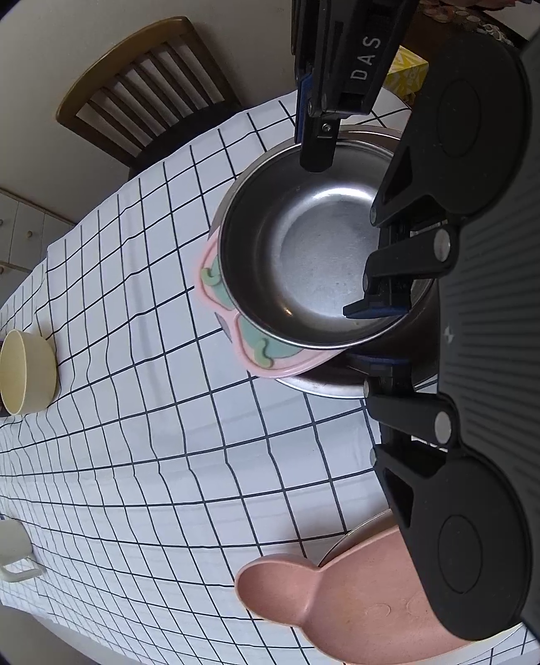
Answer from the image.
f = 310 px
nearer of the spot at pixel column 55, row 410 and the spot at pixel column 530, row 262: the spot at pixel column 530, row 262
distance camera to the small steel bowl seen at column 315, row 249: 18 centimetres
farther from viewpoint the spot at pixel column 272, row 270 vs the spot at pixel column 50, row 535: the spot at pixel column 50, row 535
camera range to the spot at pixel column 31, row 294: 39 centimetres
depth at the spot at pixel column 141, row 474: 27 centimetres
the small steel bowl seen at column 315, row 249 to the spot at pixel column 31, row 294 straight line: 47 centimetres
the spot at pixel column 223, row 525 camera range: 23 centimetres
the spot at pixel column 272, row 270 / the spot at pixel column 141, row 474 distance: 24 centimetres
